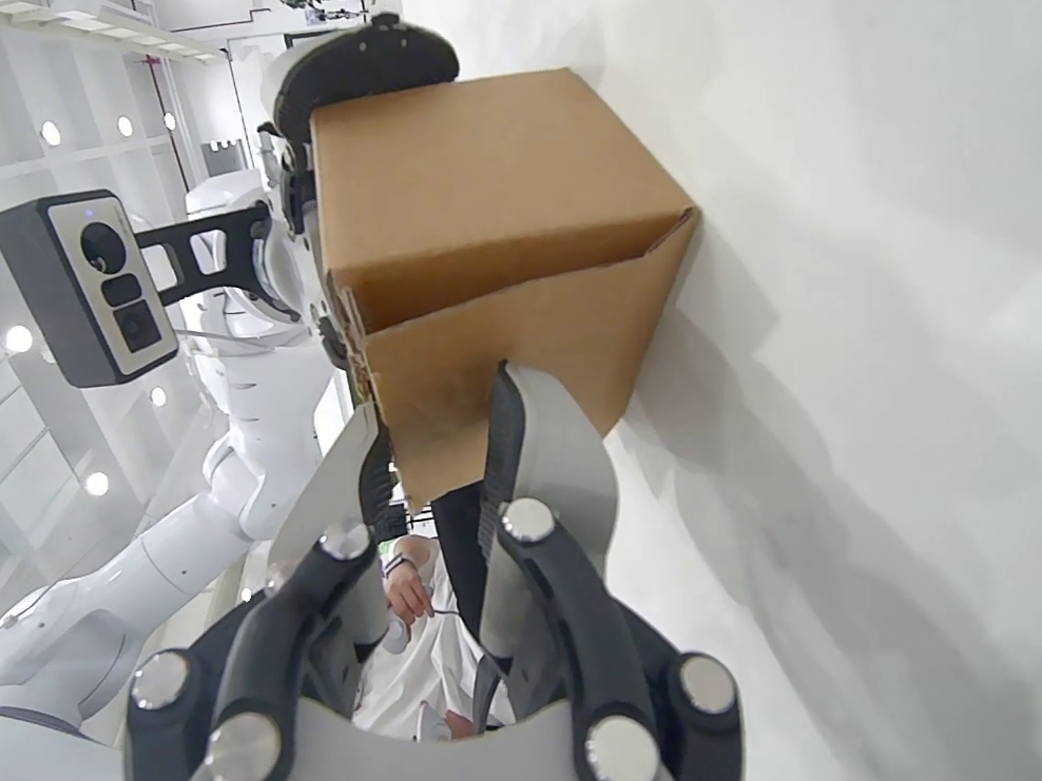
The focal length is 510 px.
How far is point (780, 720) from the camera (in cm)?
10.3
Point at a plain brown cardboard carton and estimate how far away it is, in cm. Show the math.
Pixel: (495, 219)
Endpoints: (338, 316), (694, 206)
Size in the image = sqrt((694 - 338)^2 + (316 - 206)^2) = 373 px
True size: about 7.8 cm
Distance = focal length * true size / size in the image = 510 * 7.8 / 373 = 10.7 cm
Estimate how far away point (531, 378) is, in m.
0.110
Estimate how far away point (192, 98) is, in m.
6.257
